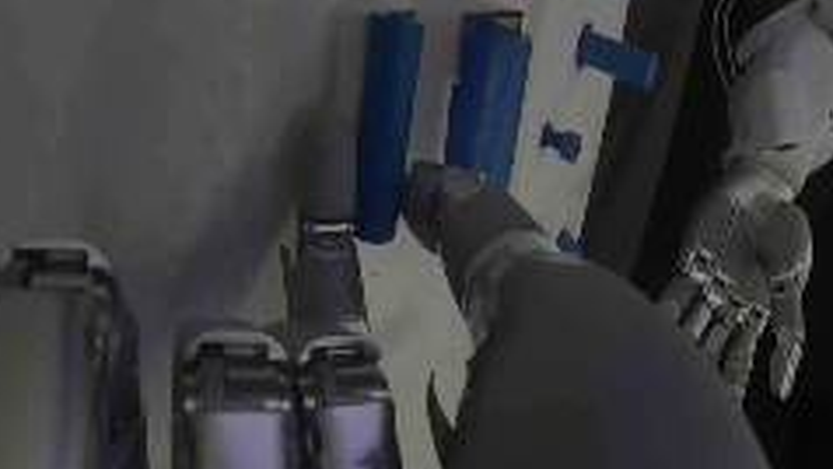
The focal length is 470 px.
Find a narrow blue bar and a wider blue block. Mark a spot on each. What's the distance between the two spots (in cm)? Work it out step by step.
Narrow blue bar: at (390, 120), depth ~ 13.5 cm
Wider blue block: at (484, 92), depth ~ 15.0 cm
Difference in the image plane ~ 3.3 cm
Depth difference = 15.0 - 13.5 = 1.5 cm
Straight-line distance = sqrt(difference in the image plane**2 + depth difference**2) = sqrt(3.3**2 + 1.5**2) = 3.6 cm
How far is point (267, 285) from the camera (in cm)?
14.3
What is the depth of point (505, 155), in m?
0.164
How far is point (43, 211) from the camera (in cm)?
8.3
